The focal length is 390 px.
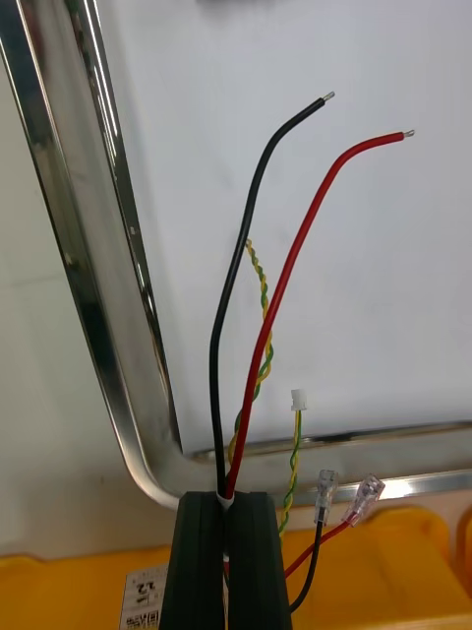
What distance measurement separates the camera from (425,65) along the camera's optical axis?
0.15 metres

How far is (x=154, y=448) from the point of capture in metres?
0.19

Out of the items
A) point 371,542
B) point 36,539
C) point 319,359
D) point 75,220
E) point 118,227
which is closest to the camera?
point 75,220

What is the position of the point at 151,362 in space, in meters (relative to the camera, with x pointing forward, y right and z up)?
(0.191, -0.037, -0.024)

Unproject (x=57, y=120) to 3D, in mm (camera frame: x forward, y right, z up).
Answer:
(139, -61, 70)

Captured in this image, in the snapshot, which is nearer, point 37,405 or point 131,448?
point 131,448

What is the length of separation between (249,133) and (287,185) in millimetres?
27

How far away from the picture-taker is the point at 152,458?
18.7 cm

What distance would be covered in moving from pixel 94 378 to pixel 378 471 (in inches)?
5.91

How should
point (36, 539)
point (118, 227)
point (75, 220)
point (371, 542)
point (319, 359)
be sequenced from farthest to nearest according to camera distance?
1. point (36, 539)
2. point (371, 542)
3. point (319, 359)
4. point (118, 227)
5. point (75, 220)

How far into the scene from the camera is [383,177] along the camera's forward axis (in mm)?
166

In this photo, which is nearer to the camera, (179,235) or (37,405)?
(179,235)

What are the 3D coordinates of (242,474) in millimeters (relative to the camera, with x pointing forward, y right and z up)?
(197, 7, -81)

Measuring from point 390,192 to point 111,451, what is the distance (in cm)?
19.8

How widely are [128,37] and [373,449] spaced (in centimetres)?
21.5

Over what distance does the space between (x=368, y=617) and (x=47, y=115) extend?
24.1 centimetres

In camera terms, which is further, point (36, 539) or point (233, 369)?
point (36, 539)

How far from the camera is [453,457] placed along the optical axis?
18.4 centimetres

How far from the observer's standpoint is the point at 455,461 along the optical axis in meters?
0.18

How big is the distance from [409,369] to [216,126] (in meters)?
0.15

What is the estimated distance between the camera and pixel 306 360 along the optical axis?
0.637ft

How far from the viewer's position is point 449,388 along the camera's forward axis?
0.643 ft

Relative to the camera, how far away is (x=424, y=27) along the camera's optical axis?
0.15 m
